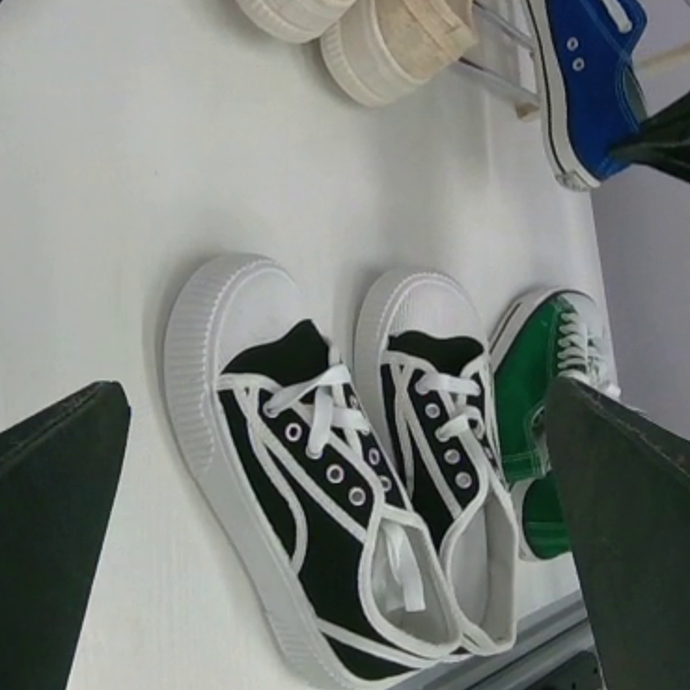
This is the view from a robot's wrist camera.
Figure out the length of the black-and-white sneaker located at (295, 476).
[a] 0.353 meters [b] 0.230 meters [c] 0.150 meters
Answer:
b
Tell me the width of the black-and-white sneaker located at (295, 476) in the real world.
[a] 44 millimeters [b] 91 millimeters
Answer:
b
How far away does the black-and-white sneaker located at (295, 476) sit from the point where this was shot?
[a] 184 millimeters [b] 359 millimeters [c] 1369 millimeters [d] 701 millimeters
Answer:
b
